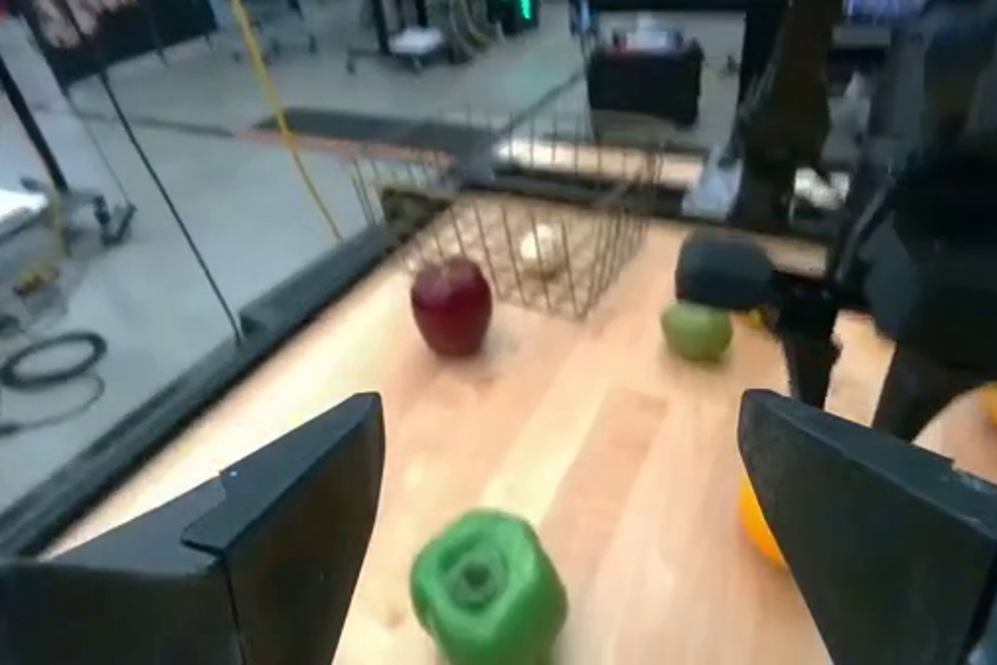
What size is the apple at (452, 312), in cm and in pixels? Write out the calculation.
Real size ≈ 8.5 cm
Edge pixels: (452, 257), (452, 356)
Apparent size = 356 − 257 = 99 px
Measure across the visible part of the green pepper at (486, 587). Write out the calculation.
Real size ≈ 7.7 cm
Edge pixels: (411, 587), (563, 587)
Apparent size = 563 − 411 = 152 px
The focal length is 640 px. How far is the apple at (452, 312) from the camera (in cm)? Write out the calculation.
Distance from the camera = focal length × real size / apparent size = 640 × 8.5 / 99 = 54.9 cm
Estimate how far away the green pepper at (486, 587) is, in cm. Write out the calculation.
Distance from the camera = focal length × real size / apparent size = 640 × 7.7 / 152 = 32.4 cm
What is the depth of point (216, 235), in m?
2.673
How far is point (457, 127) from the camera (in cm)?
338.1
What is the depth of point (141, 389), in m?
1.903
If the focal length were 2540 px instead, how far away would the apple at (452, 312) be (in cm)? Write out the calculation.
Distance from the camera = focal length × real size / apparent size = 2540 × 8.5 / 99 = 218.1 cm
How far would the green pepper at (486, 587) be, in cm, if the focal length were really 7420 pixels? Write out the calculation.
Distance from the camera = focal length × real size / apparent size = 7420 × 7.7 / 152 = 375.9 cm
